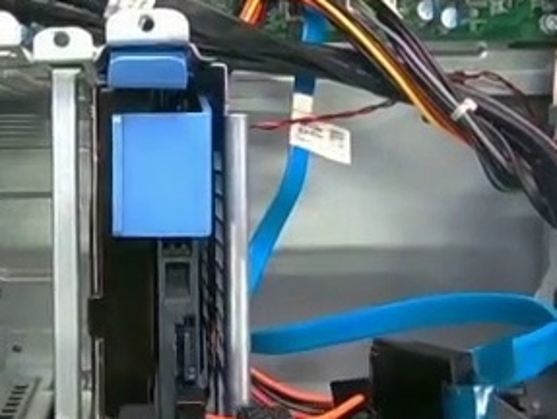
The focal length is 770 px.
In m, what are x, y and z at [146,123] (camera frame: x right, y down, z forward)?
(-0.028, -0.018, 0.160)

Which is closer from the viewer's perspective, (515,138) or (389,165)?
(515,138)

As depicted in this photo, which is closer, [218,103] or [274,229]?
[218,103]

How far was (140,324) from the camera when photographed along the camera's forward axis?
169 mm

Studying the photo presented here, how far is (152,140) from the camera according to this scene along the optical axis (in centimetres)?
16.1

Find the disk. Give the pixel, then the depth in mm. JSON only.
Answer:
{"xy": [183, 330], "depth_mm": 172}

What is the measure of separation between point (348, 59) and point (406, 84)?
21 millimetres

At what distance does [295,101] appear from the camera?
264 mm

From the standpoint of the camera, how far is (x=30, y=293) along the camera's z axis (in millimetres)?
308

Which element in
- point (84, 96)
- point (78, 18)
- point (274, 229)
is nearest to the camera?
point (84, 96)

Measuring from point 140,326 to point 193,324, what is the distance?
0.012 m

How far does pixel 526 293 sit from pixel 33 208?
212 millimetres

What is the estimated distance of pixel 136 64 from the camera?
154 mm

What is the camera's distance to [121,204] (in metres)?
0.160

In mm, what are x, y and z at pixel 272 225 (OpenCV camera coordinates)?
(-3, 5, 260)

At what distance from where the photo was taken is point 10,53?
157mm

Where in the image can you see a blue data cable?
(416, 313)

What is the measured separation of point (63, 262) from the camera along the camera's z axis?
0.163 m

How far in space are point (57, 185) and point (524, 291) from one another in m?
0.245
